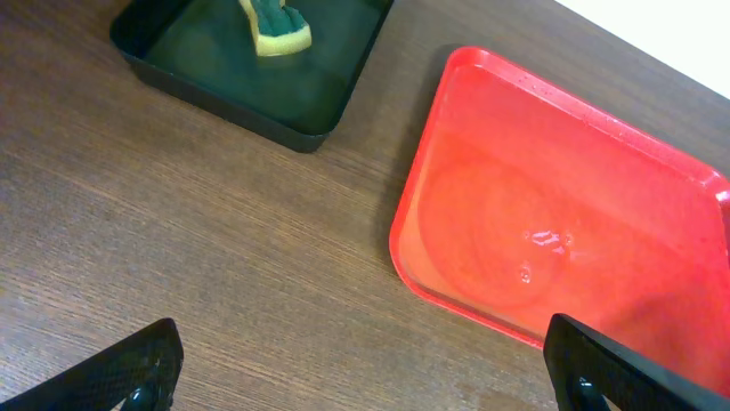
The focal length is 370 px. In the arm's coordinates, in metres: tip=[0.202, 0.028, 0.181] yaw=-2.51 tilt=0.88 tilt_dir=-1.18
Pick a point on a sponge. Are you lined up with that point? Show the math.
Sponge: pixel (280, 27)
Spot straight below the gripper: (289, 351)
Gap right in the picture: about -0.035 m
Gap up in the picture: about 0.276 m
Picture right, in the arm's axes = (cos(yaw), sin(yaw)) = (cos(-2.51), sin(-2.51)) = (-0.807, -0.590)
Picture up, in the arm's axes = (-sin(yaw), cos(yaw)) = (0.590, -0.807)
Move = gap right * picture right + gap up * picture up = -0.035 * (-0.807, -0.590) + 0.276 * (0.590, -0.807) = (0.191, -0.202) m
New position = tip + move = (0.202, 0.028) + (0.191, -0.202) = (0.393, -0.174) m
Distance to move = sqrt(0.191^2 + (-0.202)^2) = 0.278 m
Lined up (within 0.02 m)? 0.278 >= 0.02, so no
